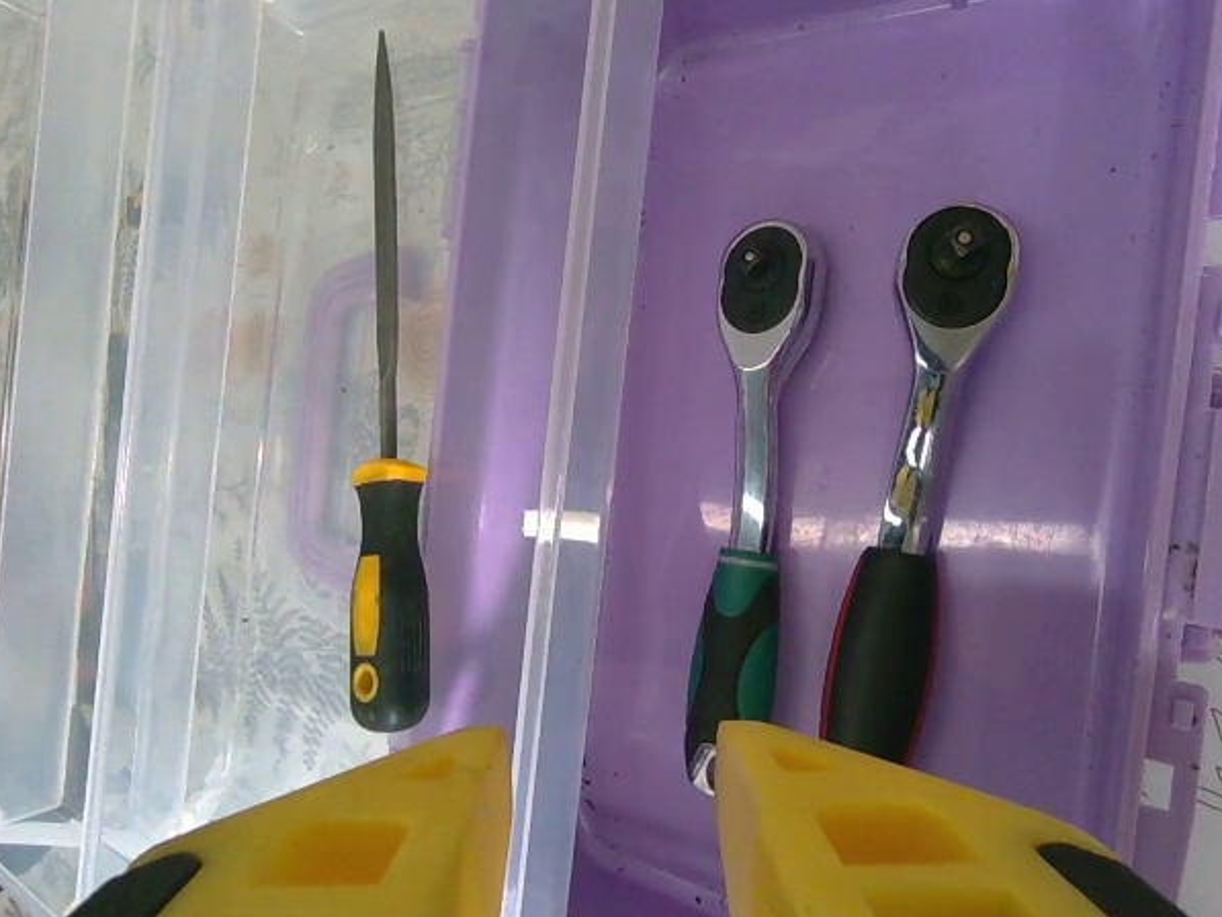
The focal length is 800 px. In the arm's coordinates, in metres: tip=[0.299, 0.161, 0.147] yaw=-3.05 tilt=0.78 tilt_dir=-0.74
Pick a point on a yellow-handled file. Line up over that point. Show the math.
Yellow-handled file: pixel (387, 584)
Where the gripper would land: (875, 648)
Gap right in the image ≈ -0.087 m
Gap up in the image ≈ 0.018 m
Image right, in the arm's axes = (cos(yaw), sin(yaw)) = (cos(-3.05), sin(-3.05)) = (-0.996, -0.091)
Image up, in the arm's axes = (-sin(yaw), cos(yaw)) = (0.091, -0.996)
Move = gap right × image right + gap up × image up = -0.087 × (-0.996, -0.091) + 0.018 × (0.091, -0.996) = (0.088, -0.010) m
Goal = tip + move = (0.299, 0.161) + (0.088, -0.010) = (0.387, 0.151) m
Length of the move = √(0.088² + (-0.010)²) = 0.089 m
Already lined up (within 0.02 m)? 0.089 ≥ 0.02, so no
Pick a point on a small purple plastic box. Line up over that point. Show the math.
Small purple plastic box: pixel (1028, 275)
Where the gripper would land: (875, 648)
Gap right in the image ≈ 0.037 m
Gap up in the image ≈ 0.088 m
Image right, in the arm's axes = (cos(yaw), sin(yaw)) = (cos(-3.05), sin(-3.05)) = (-0.996, -0.091)
Image up, in the arm's axes = (-sin(yaw), cos(yaw)) = (0.091, -0.996)
Move = gap right × image right + gap up × image up = 0.037 × (-0.996, -0.091) + 0.088 × (0.091, -0.996) = (-0.029, -0.091) m
Goal = tip + move = (0.299, 0.161) + (-0.029, -0.091) = (0.270, 0.070) m
Length of the move = √((-0.029)² + (-0.091)²) = 0.096 m
Already lined up (within 0.02 m)? 0.096 ≥ 0.02, so no
